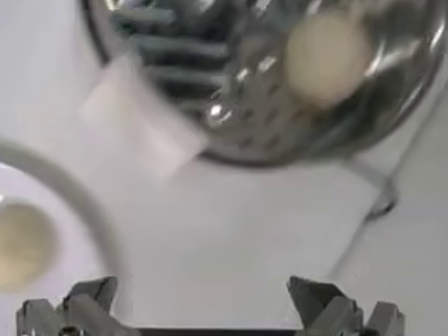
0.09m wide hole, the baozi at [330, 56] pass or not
Yes.
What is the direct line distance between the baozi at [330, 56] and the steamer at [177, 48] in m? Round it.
0.12
